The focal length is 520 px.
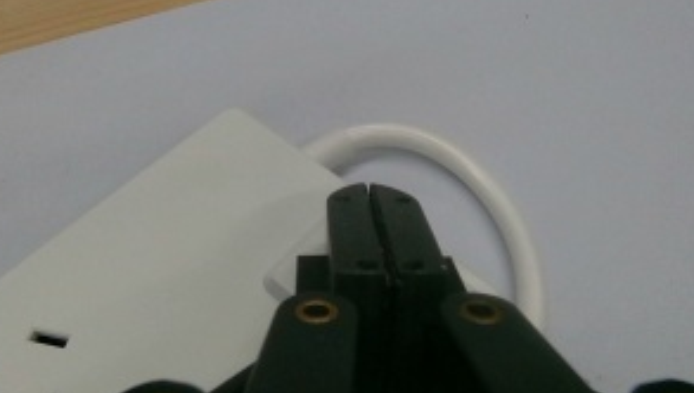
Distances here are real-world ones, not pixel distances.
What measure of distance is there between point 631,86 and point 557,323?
99 millimetres

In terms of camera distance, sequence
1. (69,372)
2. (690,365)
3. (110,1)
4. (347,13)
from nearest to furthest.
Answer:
(69,372) < (690,365) < (347,13) < (110,1)

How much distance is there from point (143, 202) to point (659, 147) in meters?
0.159

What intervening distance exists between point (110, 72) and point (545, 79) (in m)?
0.153

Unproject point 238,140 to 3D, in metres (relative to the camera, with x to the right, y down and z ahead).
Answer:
(-0.028, -0.014, 0.130)

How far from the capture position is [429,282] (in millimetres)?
79

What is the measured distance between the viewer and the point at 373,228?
0.299 feet

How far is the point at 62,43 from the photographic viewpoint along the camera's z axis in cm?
18.1

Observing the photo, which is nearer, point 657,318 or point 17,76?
point 657,318

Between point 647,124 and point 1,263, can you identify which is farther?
point 647,124

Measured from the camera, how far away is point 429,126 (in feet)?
0.557

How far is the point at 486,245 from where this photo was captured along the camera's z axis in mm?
143

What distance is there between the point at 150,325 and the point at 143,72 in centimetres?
10.7

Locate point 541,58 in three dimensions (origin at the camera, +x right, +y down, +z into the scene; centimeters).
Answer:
(7.1, -5.1, 19.2)

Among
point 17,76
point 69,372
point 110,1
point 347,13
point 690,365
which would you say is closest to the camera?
point 69,372

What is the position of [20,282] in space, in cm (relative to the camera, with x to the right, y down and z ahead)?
(-6.9, 1.8, 10.4)

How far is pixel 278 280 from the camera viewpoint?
105 mm

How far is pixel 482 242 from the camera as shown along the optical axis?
14.4cm

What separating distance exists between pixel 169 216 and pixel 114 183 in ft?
0.147

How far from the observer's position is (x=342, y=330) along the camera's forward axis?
68 mm

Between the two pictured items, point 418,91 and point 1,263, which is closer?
point 1,263

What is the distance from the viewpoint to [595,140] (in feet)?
0.561

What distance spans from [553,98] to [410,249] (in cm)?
12.1
